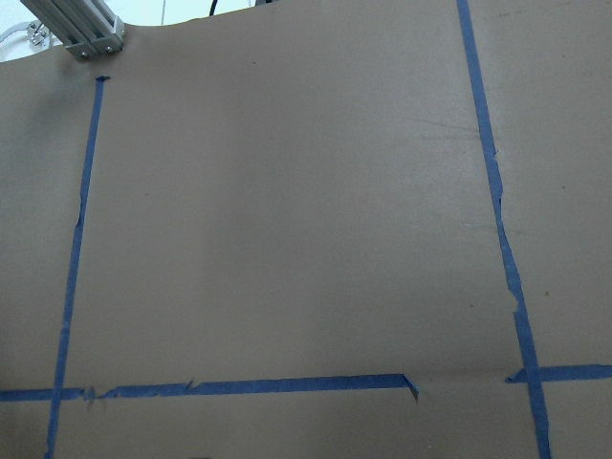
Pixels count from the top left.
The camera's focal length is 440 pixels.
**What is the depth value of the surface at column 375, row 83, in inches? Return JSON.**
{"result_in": 16.7}

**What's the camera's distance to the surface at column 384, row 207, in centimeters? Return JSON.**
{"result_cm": 38.3}

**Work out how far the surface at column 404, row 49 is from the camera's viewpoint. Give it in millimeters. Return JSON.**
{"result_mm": 430}

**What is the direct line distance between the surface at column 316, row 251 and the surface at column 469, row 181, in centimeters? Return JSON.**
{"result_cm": 14.2}

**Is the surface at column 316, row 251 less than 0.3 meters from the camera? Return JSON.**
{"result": false}

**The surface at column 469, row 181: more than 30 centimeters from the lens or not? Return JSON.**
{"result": true}

